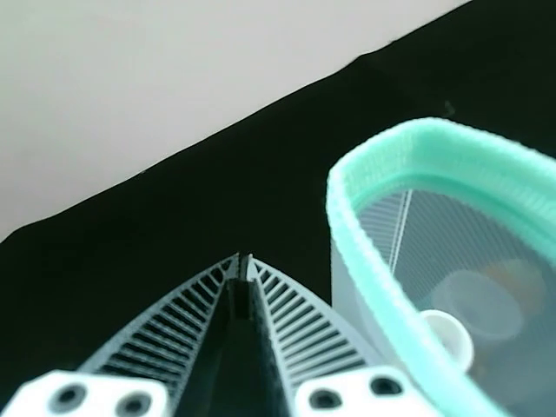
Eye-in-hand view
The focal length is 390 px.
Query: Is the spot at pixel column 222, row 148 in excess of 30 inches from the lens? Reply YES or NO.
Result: NO
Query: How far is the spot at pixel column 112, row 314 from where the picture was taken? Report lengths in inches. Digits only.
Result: 12.1
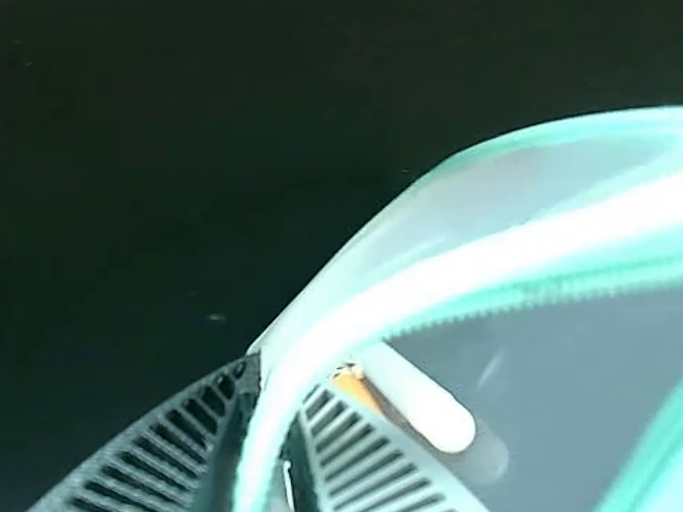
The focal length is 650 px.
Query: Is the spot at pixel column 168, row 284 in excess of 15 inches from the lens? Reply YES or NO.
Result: NO
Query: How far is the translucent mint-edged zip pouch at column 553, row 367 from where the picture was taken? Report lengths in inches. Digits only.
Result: 10.4
